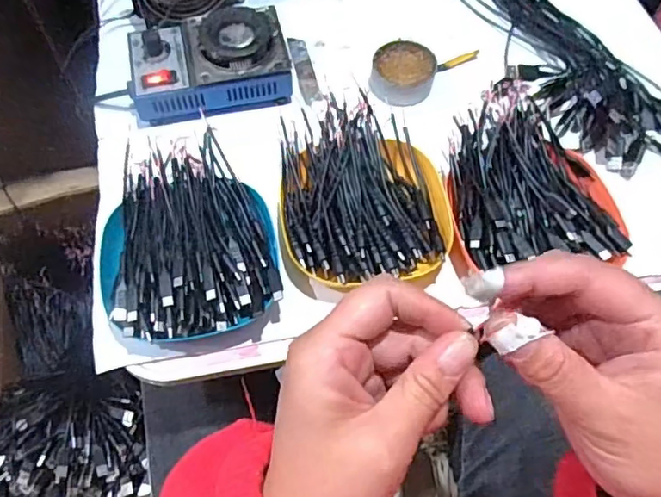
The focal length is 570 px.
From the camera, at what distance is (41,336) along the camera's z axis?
2.883 ft

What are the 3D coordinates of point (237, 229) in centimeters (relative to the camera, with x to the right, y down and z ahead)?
(-7.7, -1.6, 46.2)

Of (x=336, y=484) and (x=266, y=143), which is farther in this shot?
(x=266, y=143)

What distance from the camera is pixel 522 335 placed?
0.228 metres

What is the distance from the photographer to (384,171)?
1.597 feet

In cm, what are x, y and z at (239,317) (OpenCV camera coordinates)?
(-7.0, 5.3, 43.2)

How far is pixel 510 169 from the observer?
481 millimetres

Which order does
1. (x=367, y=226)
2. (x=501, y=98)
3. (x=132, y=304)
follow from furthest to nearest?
(x=501, y=98), (x=367, y=226), (x=132, y=304)

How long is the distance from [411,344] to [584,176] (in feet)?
1.047

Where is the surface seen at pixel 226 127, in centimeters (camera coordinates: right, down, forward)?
(-9.1, -10.6, 49.4)

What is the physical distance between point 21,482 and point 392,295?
23.98 inches

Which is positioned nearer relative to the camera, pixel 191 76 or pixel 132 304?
pixel 132 304

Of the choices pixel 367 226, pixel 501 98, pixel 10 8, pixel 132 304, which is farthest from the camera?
pixel 10 8

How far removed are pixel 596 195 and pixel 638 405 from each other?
0.301m

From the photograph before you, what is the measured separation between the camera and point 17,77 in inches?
33.15

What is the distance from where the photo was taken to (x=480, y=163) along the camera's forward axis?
0.479 m

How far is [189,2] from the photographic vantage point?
591mm

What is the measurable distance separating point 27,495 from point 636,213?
0.716 meters

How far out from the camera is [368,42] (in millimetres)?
608

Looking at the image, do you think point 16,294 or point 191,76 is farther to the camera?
point 16,294

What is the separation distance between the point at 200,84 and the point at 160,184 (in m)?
0.119

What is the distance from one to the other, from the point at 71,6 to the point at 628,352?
0.905 m

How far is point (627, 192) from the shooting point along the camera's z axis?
0.523 meters
